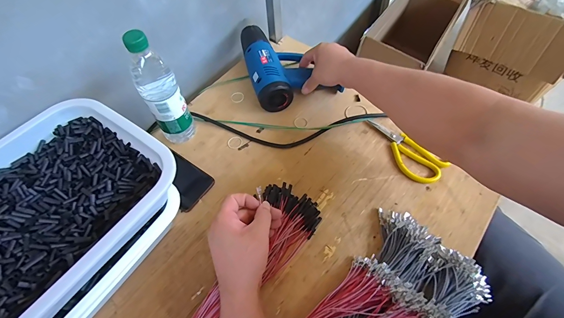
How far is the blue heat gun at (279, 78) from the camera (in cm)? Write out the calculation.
Edge pixels: (240, 33), (310, 76)
Real span ≈ 18.0 cm
Apparent span = √((310 - 240)² + (76 - 33)²) = 82 px
Focal length ≈ 290 px
Distance from the camera = focal length · real span / apparent span = 290 · 18.0 / 82 = 63.7 cm
